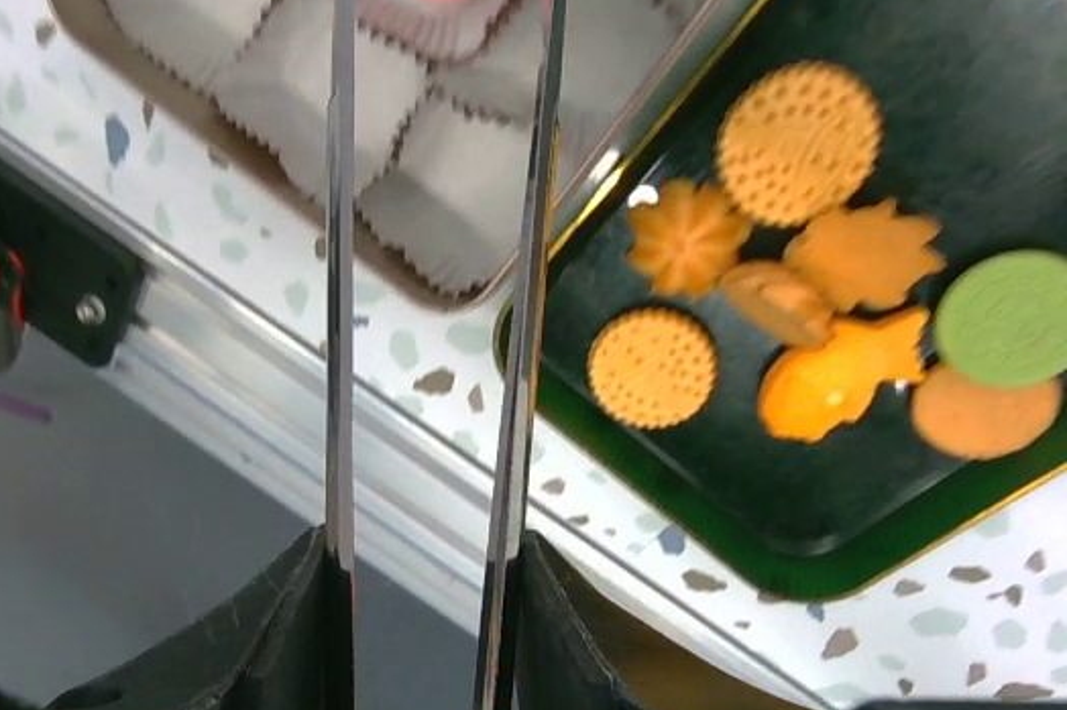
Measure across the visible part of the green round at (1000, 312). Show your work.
Physical size ≈ 4.2 cm
Opposite edges: (1000, 255), (1000, 385)
Apparent size = 385 − 255 = 130 px
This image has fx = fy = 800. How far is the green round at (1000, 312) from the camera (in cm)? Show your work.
Depth = focal length × physical size ÷ apparent size = 800 × 4.2 ÷ 130 = 25.8 cm
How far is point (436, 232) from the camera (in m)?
0.31
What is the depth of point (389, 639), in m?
0.45
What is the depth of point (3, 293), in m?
0.40
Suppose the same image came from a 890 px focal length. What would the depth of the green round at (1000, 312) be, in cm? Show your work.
Depth = focal length × physical size ÷ apparent size = 890 × 4.2 ÷ 130 = 28.8 cm
